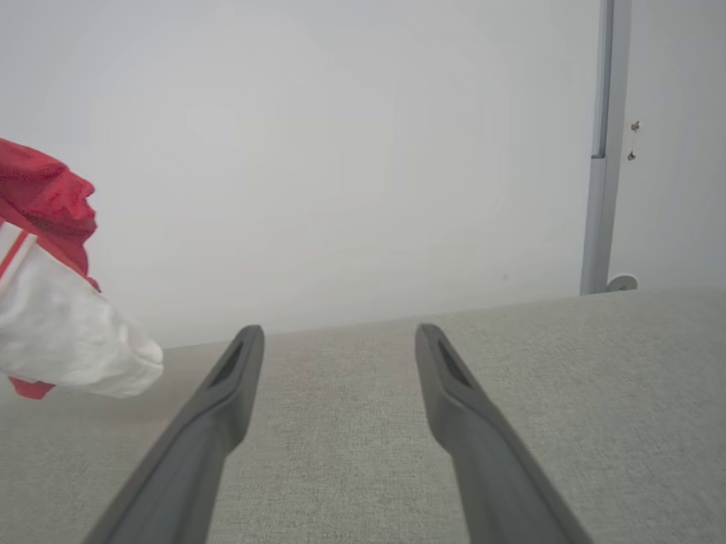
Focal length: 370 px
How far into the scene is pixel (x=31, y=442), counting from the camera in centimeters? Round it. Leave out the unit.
31

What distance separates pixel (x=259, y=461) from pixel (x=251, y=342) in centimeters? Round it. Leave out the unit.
19

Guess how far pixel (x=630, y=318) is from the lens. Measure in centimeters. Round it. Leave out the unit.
34

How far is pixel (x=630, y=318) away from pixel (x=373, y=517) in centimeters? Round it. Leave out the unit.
28

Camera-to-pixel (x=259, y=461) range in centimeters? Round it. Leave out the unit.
25

